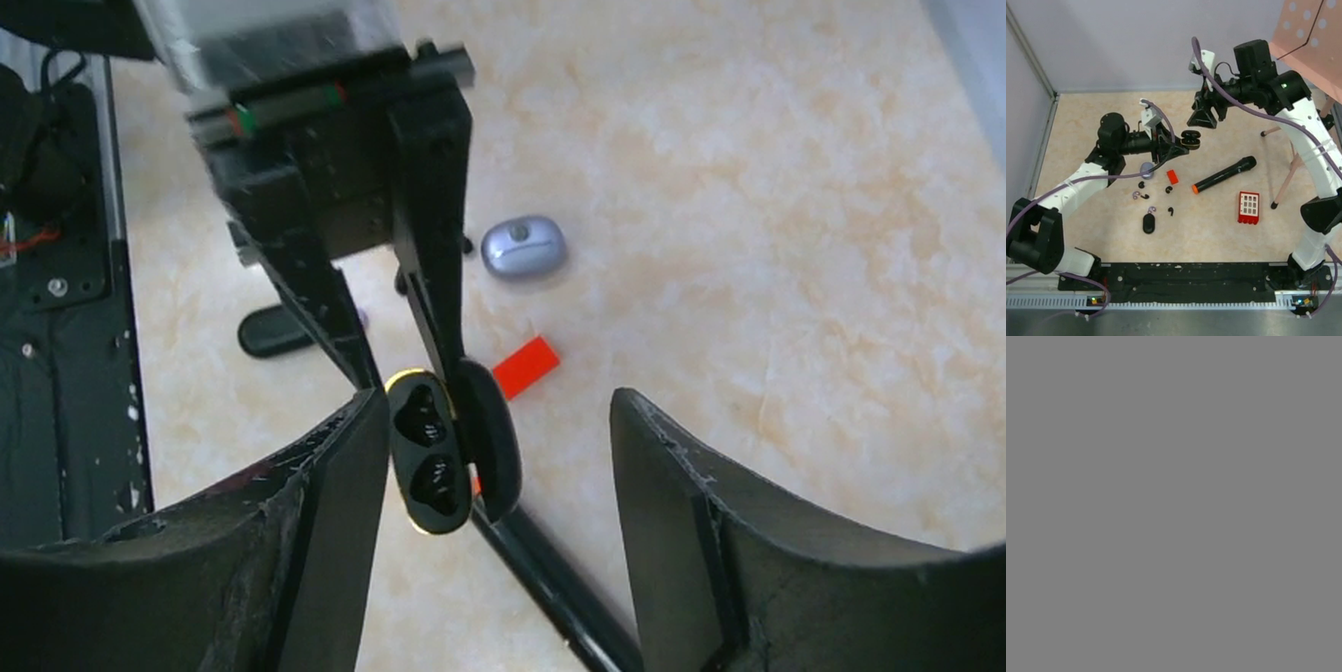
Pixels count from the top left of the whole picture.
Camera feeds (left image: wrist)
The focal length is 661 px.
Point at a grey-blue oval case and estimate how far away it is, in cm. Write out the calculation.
Position in the image: (523, 245)
Edge pixels: (482, 256), (565, 240)
Apparent size = sqrt((565 - 482)^2 + (256 - 240)^2) = 85 px
True size ≈ 6.4 cm
Distance from the camera = focal length * true size / apparent size = 661 * 6.4 / 85 = 49.8 cm
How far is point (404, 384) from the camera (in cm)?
21.7
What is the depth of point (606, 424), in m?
0.489
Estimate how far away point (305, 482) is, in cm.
9.1
